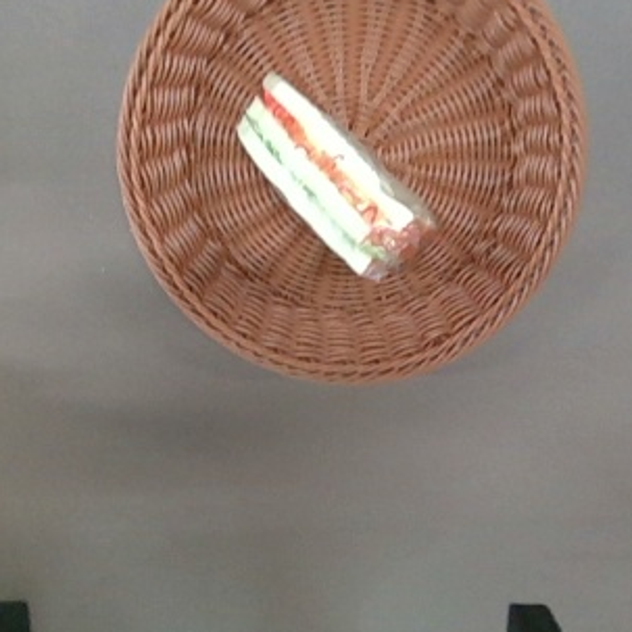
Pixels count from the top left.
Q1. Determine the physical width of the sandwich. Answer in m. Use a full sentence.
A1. The real width of the sandwich is roughly 0.054m.

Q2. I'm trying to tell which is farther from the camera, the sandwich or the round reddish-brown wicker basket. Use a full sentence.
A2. Between the sandwich and the round reddish-brown wicker basket, the one lying at greater depth is the round reddish-brown wicker basket.

